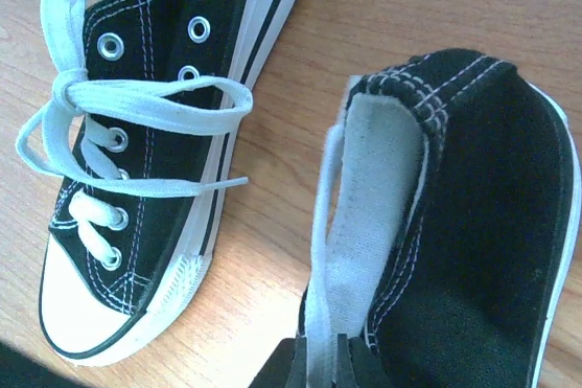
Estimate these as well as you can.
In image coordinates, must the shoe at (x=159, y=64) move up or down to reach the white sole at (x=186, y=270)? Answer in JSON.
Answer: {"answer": "down"}
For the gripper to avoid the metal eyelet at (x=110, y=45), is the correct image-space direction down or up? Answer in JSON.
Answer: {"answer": "down"}
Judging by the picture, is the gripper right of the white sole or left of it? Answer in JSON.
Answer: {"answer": "right"}
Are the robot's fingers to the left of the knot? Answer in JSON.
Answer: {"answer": false}
